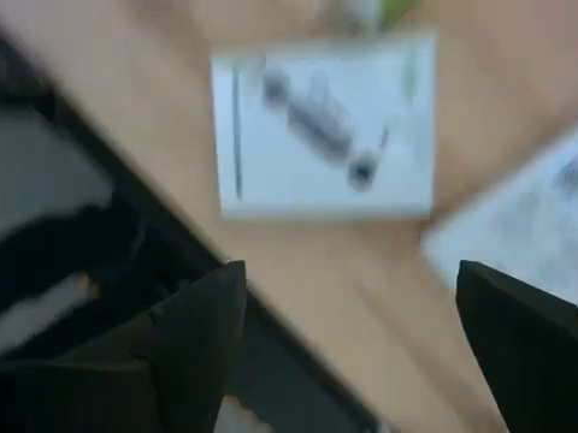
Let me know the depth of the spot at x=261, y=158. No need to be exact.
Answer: Somewhere near 21cm.
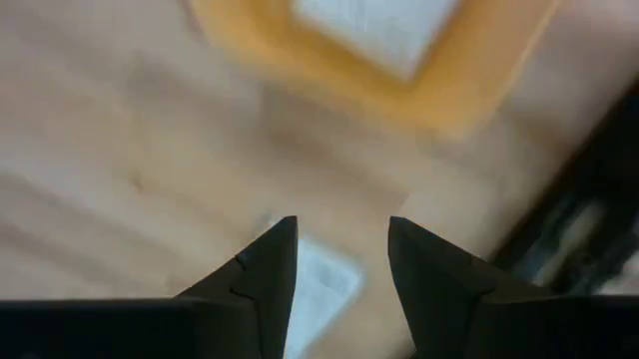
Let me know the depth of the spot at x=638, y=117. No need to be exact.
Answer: Somewhere near 19cm.
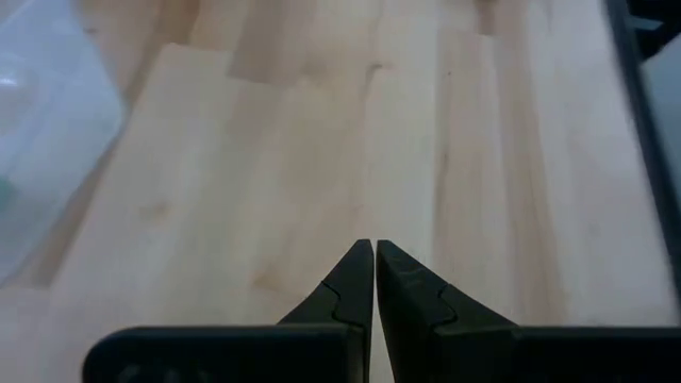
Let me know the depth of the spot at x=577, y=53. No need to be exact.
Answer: Somewhere near 26cm.
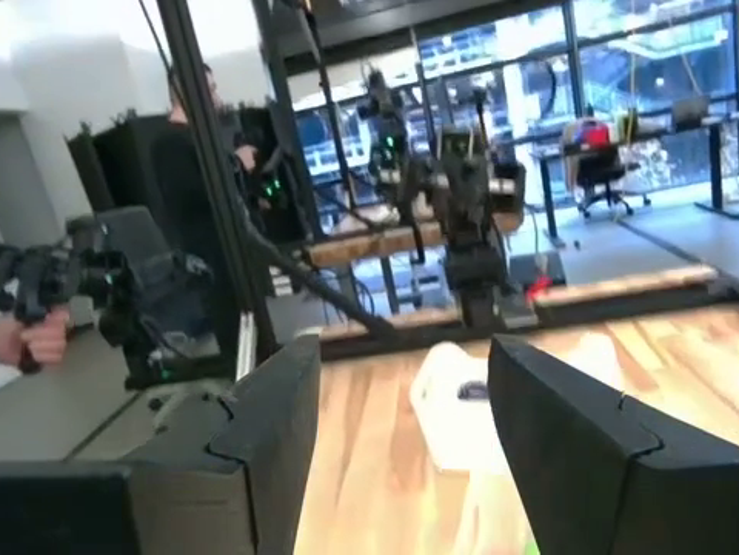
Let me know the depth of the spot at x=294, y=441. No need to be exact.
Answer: Somewhere near 8cm.
